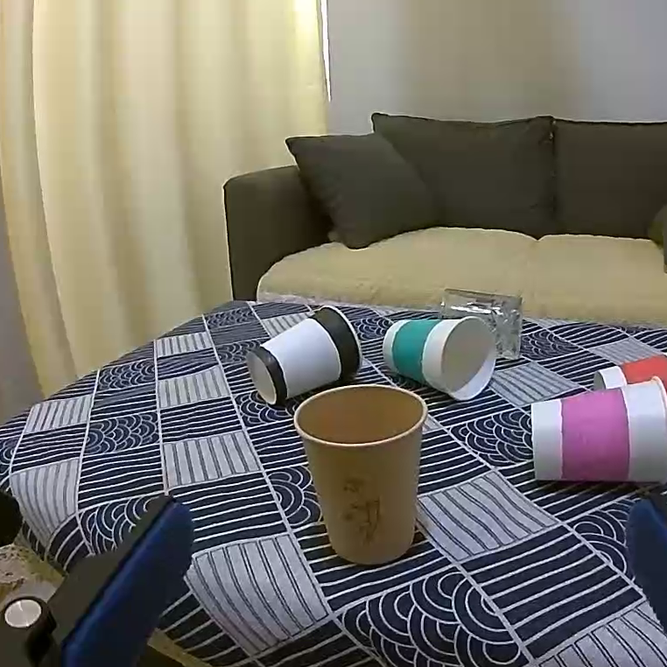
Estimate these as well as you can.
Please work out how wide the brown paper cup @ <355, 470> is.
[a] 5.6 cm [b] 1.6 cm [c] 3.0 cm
a
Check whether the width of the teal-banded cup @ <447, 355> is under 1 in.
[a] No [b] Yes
a
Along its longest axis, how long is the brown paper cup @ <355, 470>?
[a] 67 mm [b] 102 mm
b
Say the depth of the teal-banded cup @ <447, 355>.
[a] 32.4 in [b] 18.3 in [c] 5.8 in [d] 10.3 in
b
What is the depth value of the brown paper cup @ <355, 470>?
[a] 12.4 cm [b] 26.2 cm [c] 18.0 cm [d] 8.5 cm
b
